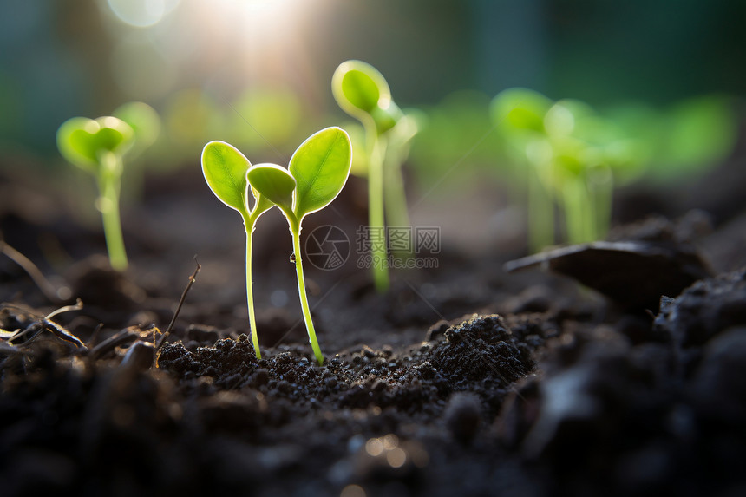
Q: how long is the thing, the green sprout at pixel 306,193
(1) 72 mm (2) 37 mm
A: 2
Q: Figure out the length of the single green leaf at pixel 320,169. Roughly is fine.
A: 16 mm
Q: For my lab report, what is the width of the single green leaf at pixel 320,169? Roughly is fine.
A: 10 mm
